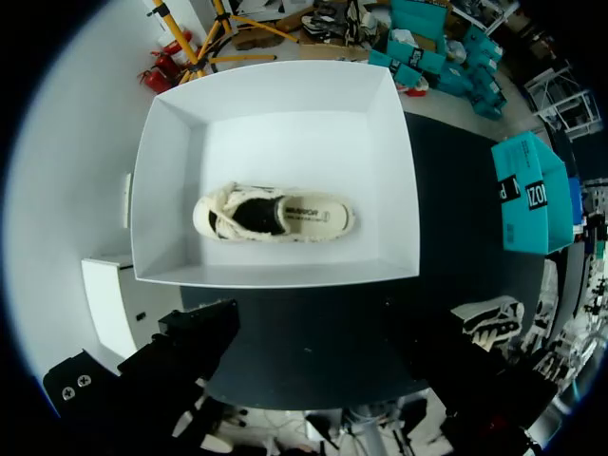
Distance to the spot at pixel (228, 168) exceeds distance to the spot at pixel (256, 69) by how much?
A: 127 millimeters B: 62 millimeters
Answer: A: 127 millimeters
What's the z-distance of the spot at pixel (473, 263) from the camera?
A: 349 millimeters B: 164 millimeters C: 745 millimeters
Answer: A: 349 millimeters
I need to know if the spot at pixel (229, 230) is closer than 100 millimeters to the camera.
A: No B: Yes
Answer: A: No
